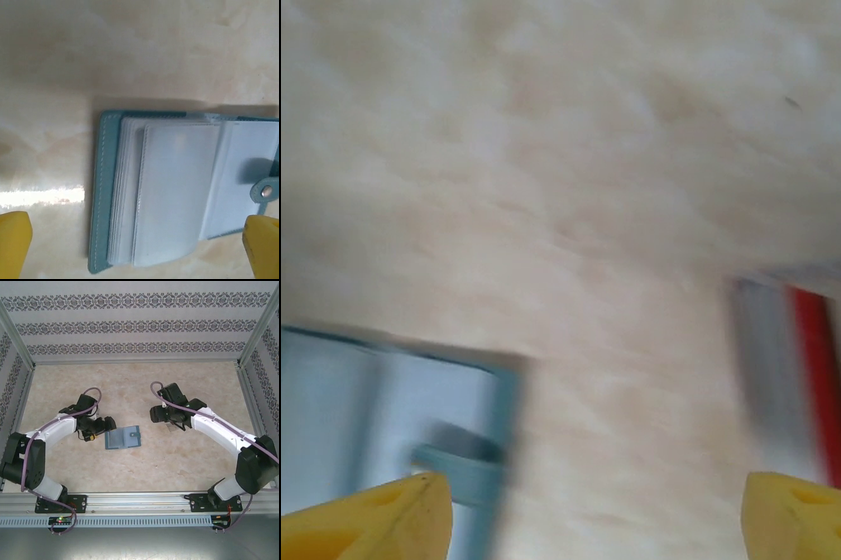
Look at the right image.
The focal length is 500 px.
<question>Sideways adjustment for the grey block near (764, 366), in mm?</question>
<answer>right: 79 mm</answer>
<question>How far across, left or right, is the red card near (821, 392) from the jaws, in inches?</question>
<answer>right: 4.0 in</answer>
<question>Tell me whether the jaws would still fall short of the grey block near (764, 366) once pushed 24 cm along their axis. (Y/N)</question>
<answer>N</answer>
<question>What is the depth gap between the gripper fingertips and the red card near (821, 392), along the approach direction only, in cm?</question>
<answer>11.4 cm</answer>
